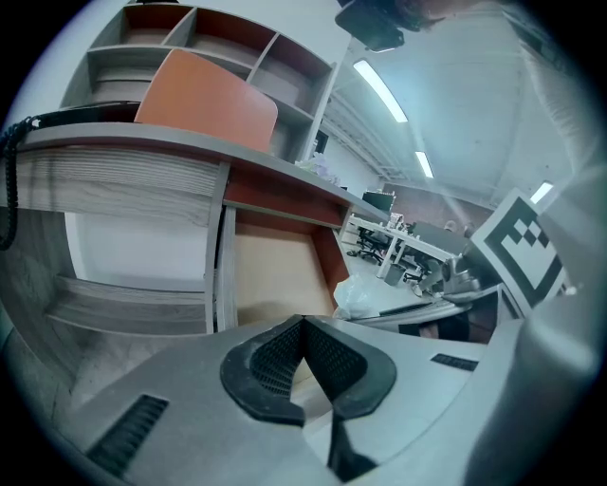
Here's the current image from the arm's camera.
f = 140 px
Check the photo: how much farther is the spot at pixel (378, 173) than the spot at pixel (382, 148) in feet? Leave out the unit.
4.7
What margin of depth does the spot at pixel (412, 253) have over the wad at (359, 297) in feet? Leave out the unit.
8.9
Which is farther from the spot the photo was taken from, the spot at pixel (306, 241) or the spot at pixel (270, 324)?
spot at pixel (306, 241)
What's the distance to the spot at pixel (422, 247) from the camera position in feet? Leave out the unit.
5.1
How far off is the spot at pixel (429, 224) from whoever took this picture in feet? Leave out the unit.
5.0
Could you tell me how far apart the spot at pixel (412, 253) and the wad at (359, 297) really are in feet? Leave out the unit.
12.0
